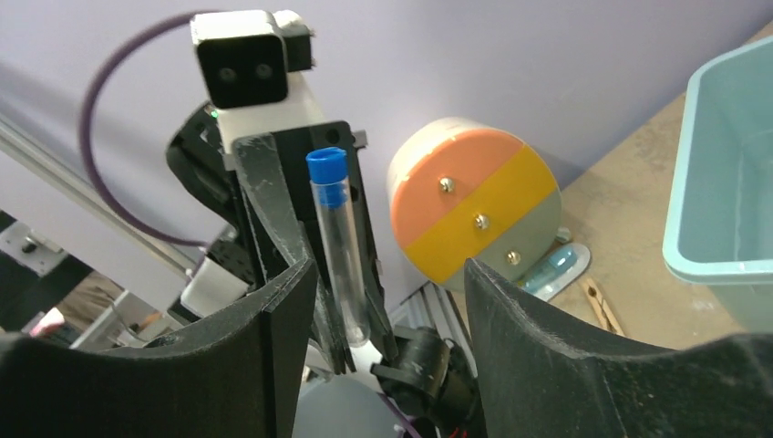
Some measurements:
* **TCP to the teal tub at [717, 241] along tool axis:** 13 centimeters.
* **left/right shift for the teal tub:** 29 centimeters to the right.
